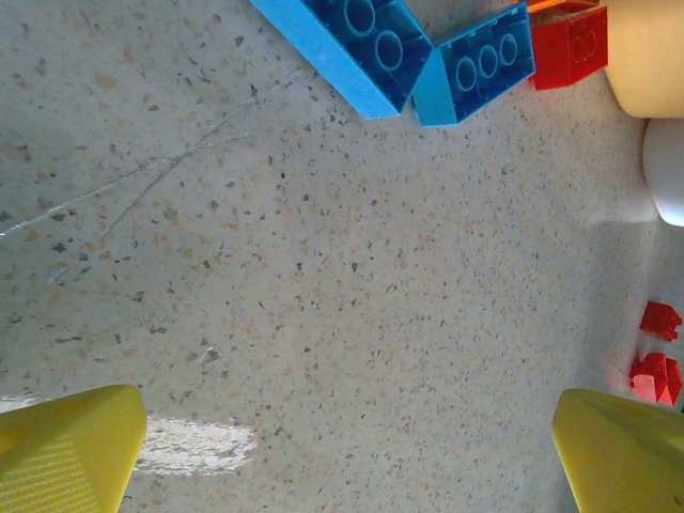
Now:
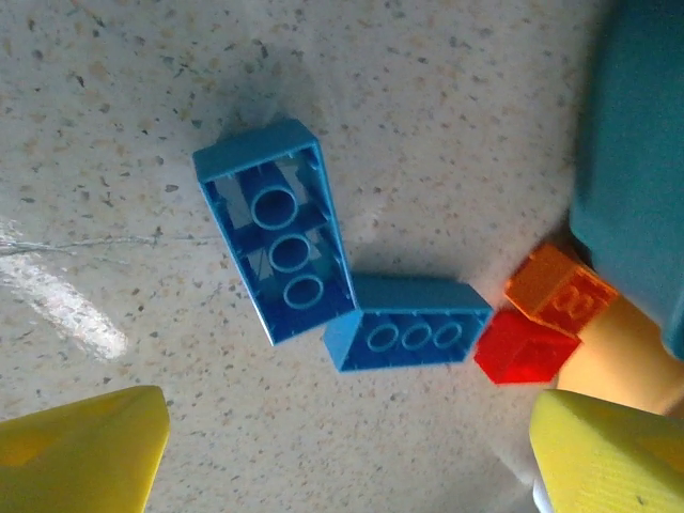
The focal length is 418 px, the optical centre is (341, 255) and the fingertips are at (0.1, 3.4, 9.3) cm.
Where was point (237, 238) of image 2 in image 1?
[320, 11]
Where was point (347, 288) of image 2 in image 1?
[416, 28]
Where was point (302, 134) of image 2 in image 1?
out of view
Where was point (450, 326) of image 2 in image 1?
[505, 39]
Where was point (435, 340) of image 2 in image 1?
[503, 59]
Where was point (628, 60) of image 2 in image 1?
out of view
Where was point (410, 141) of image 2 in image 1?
out of view
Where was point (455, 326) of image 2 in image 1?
[509, 37]
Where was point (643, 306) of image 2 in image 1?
out of view
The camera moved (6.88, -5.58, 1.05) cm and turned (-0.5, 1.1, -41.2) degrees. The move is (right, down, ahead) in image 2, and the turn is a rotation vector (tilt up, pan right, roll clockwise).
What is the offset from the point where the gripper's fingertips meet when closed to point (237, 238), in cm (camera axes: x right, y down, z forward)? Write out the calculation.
Match in image 1: (320, 11)
Lens distortion: small
Without the rotation = (320, 11) rotated by (0.5, -1.1, 41.2) degrees = (480, 51)
Parallax in x = 480 − 237 = 243 px
Pixels from centre = 480 − 341 = 139 px
Depth = (focal length × move right − pixels from centre × move ahead) ÷ parallax = (418 × 6.88 − 139 × 1.05) ÷ 243 = (2875.84 − 145.95) ÷ 243 = 2729.89 ÷ 243 = 11.2 cm
Right of the camera = (x − centre x) × depth ÷ focal length = (237 − 341) × 11.2 ÷ 418 = -2.8 cm
Down from the camera = (y − centre y) × depth ÷ focal length = (238 − 255) × 11.2 ÷ 418 = -0.5 cm
From the fingertips = (right, down, depth) − fingertips = (-2.8, -0.5, 11.2) − (0.1, 3.4, 9.3) = (-2.9, -3.9, 1.9) cm
If I closed now, would that point be between the fingertips? no
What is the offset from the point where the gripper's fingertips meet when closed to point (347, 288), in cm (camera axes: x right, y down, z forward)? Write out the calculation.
Match in image 1: (416, 28)
Lens distortion: small
Without the rotation = (416, 28) rotated by (0.5, -1.1, 41.2) degrees = (540, 128)
Parallax in x = 540 − 347 = 193 px
Pixels from centre = 540 − 341 = 199 px
Depth = (focal length × move right − pixels from centre × move ahead) ÷ parallax = (418 × 6.88 − 199 × 1.05) ÷ 193 = (2875.84 − 208.95) ÷ 193 = 2666.89 ÷ 193 = 13.8 cm
Right of the camera = (x − centre x) × depth ÷ focal length = (347 − 341) × 13.8 ÷ 418 = 0.2 cm
Down from the camera = (y − centre y) × depth ÷ focal length = (288 − 255) × 13.8 ÷ 418 = 1.1 cm
From the fingertips = (right, down, depth) − fingertips = (0.2, 1.1, 13.8) − (0.1, 3.4, 9.3) = (0.1, -2.3, 4.5) cm
If I closed now, would that point be between the fingertips? no
